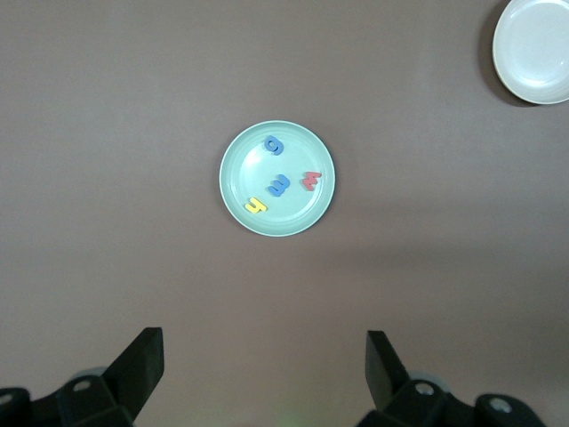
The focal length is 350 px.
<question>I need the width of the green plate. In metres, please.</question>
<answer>0.199 m</answer>
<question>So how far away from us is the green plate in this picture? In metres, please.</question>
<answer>0.615 m</answer>
